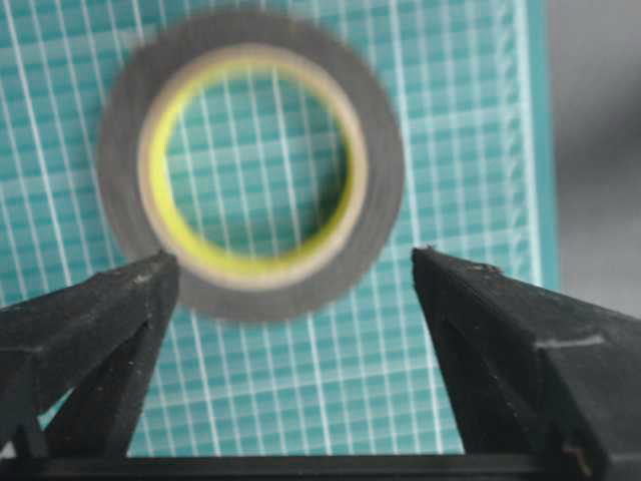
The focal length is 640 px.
Prompt: depth of the spot at pixel (533, 174)
Roughly is fine. Reply in plain English.
Response: About 27 centimeters from the camera.

Prompt: Locate a green cutting mat with one point. Don't guess: give 'not visible' if it isn't shown.
Response: (460, 120)

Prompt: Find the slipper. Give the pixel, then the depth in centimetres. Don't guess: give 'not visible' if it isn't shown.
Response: not visible

Prompt: Estimate depth: the spot at pixel (574, 144). Roughly is fine. Reply in plain English.
Response: About 27 centimeters from the camera.

